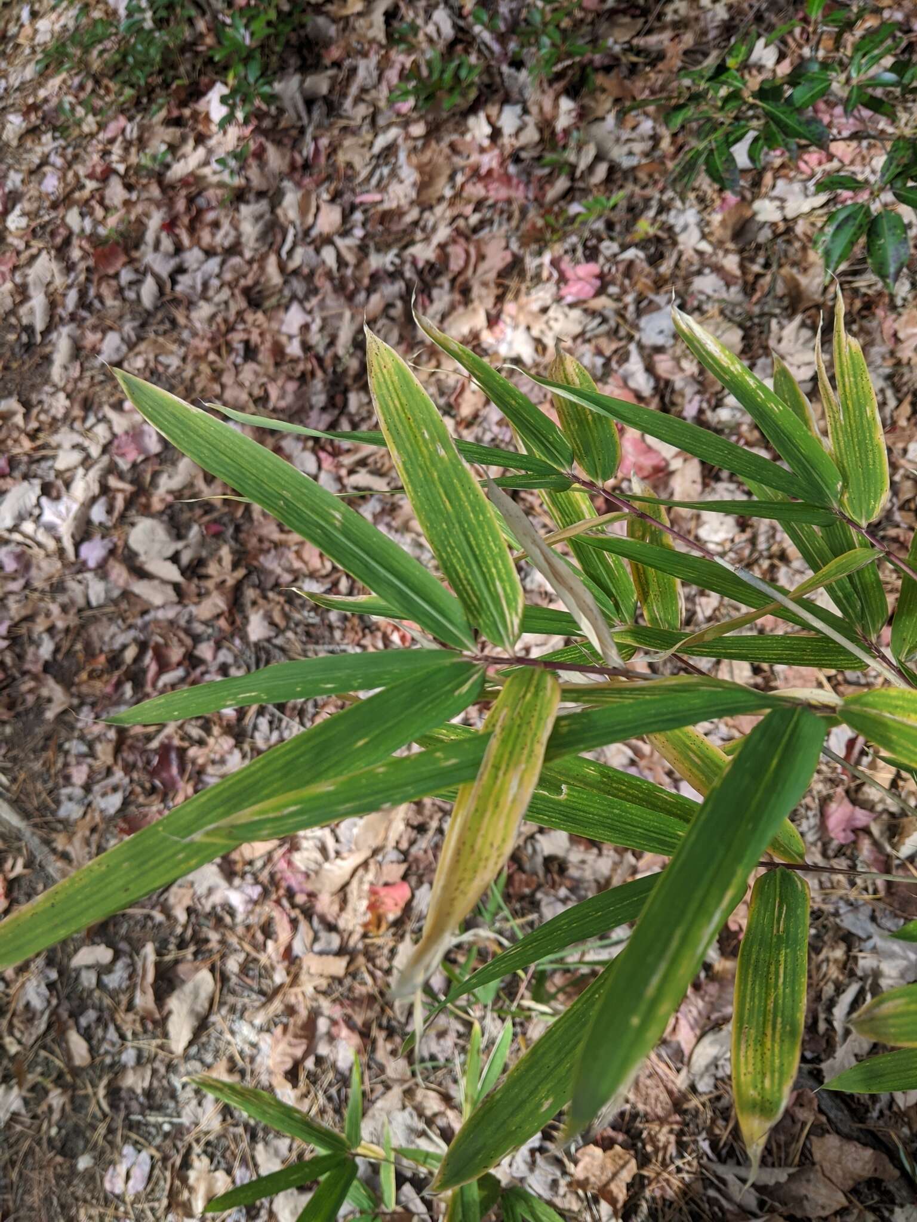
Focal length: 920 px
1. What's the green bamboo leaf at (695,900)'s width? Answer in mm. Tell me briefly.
The estimated width of the green bamboo leaf at (695,900) is 24 millimetres.
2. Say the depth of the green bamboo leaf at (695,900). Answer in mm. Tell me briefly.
The green bamboo leaf at (695,900) has a depth from the camera of 310 millimetres.
